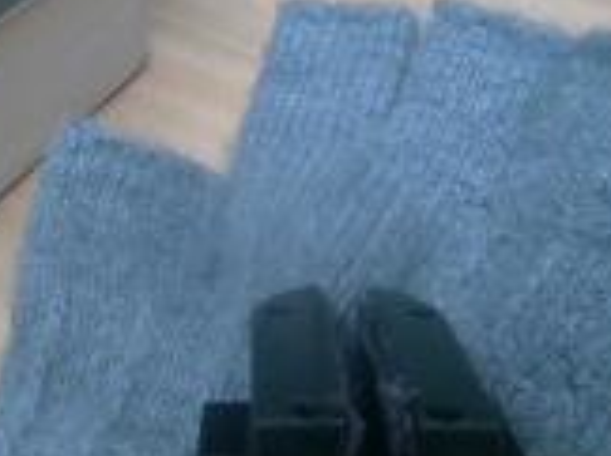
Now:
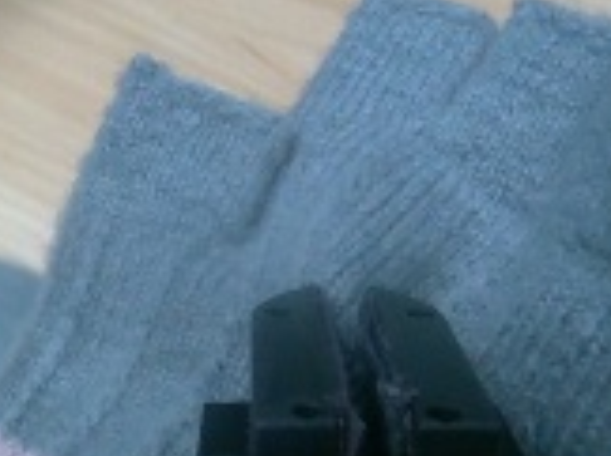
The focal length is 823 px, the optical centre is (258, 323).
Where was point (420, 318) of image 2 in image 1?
on the gripper
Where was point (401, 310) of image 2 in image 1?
on the gripper
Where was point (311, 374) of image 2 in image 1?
on the gripper
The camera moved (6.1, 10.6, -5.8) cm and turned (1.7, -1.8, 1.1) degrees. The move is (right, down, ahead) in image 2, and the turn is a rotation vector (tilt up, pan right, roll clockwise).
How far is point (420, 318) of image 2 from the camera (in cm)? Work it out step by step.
Match in image 1: it moves with the camera, so can't triangulate
Estimated depth ~ 9.6 cm
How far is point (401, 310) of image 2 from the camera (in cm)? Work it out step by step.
Match in image 1: it moves with the camera, so can't triangulate
Estimated depth ~ 9.8 cm
